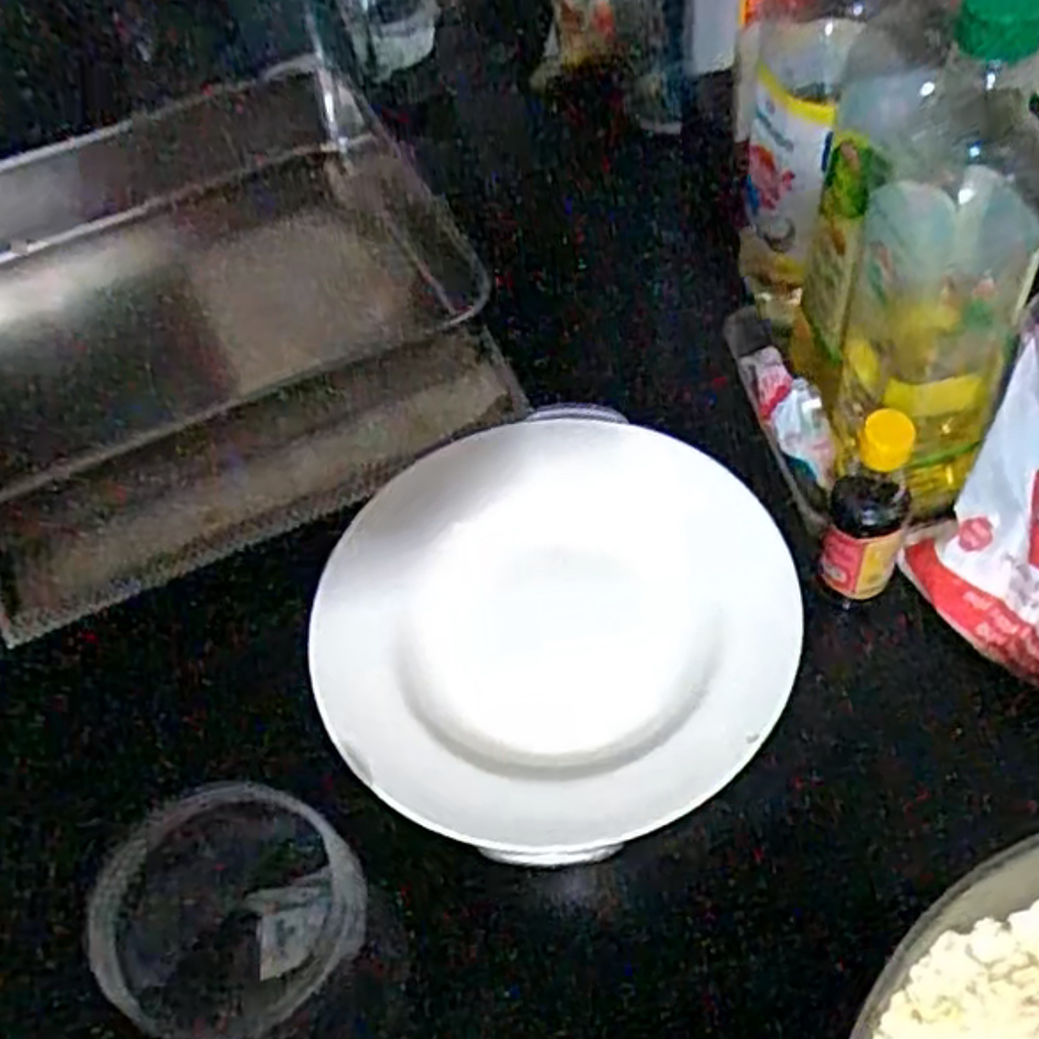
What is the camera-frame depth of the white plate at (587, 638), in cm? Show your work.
Edge pixels: (306, 632), (805, 632)
Physical size across the line of sight ≈ 22.5 cm
Size in the image = 805 − 306 = 499 px
Focal length ≈ 1080 px
Distance = focal length × physical size / size in the image = 1080 × 22.5 / 499 = 48.7 cm
